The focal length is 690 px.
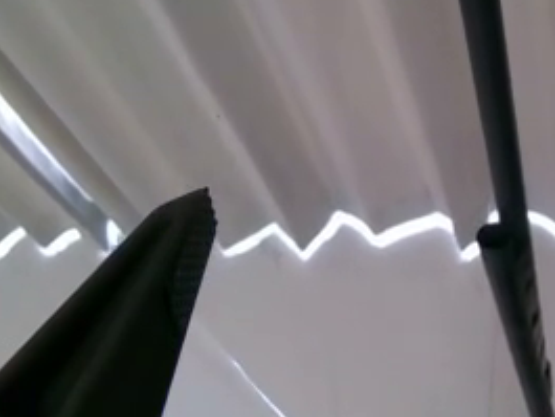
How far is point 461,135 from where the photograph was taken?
121.0cm

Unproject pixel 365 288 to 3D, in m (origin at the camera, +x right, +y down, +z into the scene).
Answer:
(0.182, 0.162, 1.375)

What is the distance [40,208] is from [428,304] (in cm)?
94.8

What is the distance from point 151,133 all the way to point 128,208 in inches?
11.32

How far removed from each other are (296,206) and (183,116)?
1.023ft

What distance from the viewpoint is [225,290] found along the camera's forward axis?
59.24 inches

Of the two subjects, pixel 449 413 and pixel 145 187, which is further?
pixel 145 187

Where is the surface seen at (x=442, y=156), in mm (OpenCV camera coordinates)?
(314, -99, 1258)

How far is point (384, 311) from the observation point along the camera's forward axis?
4.353 feet

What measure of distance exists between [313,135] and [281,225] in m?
0.267

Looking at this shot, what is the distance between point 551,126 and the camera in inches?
45.74

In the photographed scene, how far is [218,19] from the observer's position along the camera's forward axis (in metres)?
1.171

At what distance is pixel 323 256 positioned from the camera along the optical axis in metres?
1.459

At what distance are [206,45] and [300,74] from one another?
165 mm

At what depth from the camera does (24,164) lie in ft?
5.187

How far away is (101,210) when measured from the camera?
1.685 metres

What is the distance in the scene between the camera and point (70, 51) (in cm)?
128.0

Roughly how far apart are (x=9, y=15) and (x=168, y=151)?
0.374 metres

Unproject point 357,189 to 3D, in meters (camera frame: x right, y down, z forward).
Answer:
(0.172, -0.039, 1.438)
